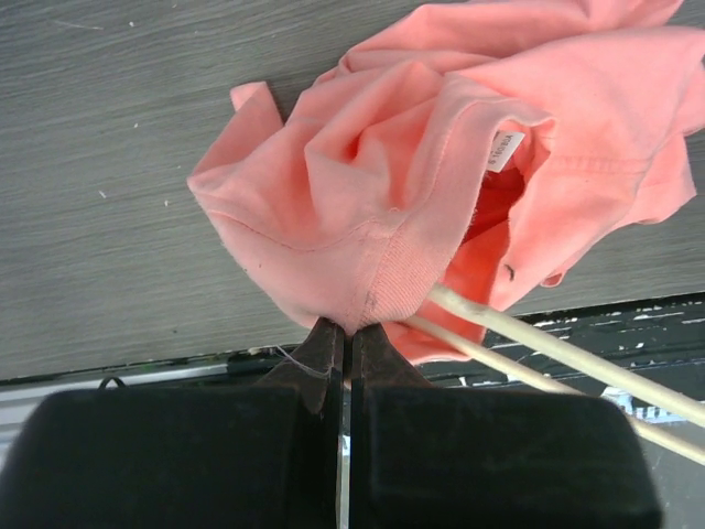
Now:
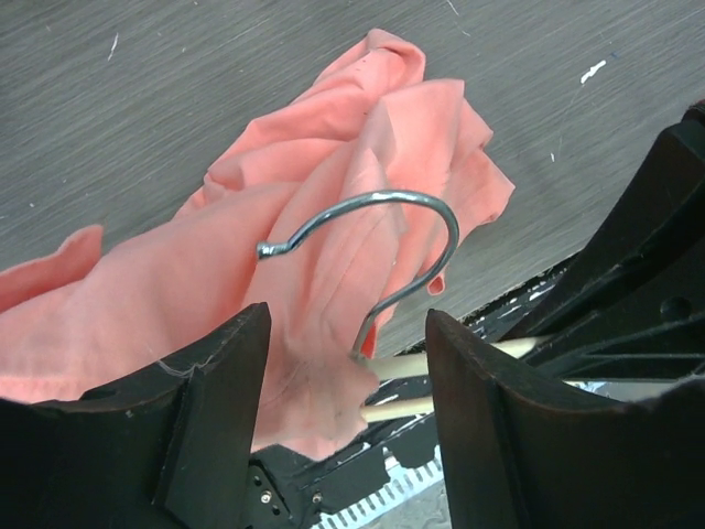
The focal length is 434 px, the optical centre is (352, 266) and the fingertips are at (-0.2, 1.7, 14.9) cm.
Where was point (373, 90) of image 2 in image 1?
[601, 21]
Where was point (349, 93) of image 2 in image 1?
[567, 14]
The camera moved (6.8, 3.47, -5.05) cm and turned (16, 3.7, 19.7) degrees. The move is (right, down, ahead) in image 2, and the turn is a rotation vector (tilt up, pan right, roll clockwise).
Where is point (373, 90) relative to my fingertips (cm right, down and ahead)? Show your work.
Same point in image 1: (601, 21)
Lens distortion: small
Corrected for the turn = (601, 21) rotated by (-16, -3.7, -19.7) degrees = (475, 112)
Parallax in x = 475 − 373 = 102 px
Pixels from centre = 475 − 352 = 123 px
Depth = (focal length × move right − pixels from centre × move ahead) ÷ parallax = (434 × 6.8 − 123 × (-5.05)) ÷ 102 = (2951.2 − (-621.15)) ÷ 102 = 3572.35 ÷ 102 = 35.0 cm
Right of the camera = (x − centre x) × depth ÷ focal length = (373 − 352) × 35.0 ÷ 434 = 1.7 cm
Down from the camera = (y − centre y) × depth ÷ focal length = (90 − 266) × 35.0 ÷ 434 = -14.2 cm
From the fingertips = (right, down, depth) − fingertips = (1.7, -14.2, 35.0) − (-0.2, 1.7, 14.9) = (1.9, -15.9, 20.1) cm
If I closed now, would that point be between the fingertips? no
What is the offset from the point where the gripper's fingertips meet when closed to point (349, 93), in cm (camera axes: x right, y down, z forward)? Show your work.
Same point in image 1: (567, 14)
Lens distortion: small
Corrected for the turn = (567, 14) rotated by (-16, -3.7, -19.7) degrees = (446, 115)
Parallax in x = 446 − 349 = 97 px
Pixels from centre = 446 − 352 = 94 px
Depth = (focal length × move right − pixels from centre × move ahead) ÷ parallax = (434 × 6.8 − 94 × (-5.05)) ÷ 97 = (2951.2 − (-474.7)) ÷ 97 = 3425.9 ÷ 97 = 35.3 cm
Right of the camera = (x − centre x) × depth ÷ focal length = (349 − 352) × 35.3 ÷ 434 = -0.2 cm
Down from the camera = (y − centre y) × depth ÷ focal length = (93 − 266) × 35.3 ÷ 434 = -14.1 cm
From the fingertips = (right, down, depth) − fingertips = (-0.2, -14.1, 35.3) − (-0.2, 1.7, 14.9) = (0.0, -15.8, 20.4) cm
If I closed now, would that point be between the fingertips? no
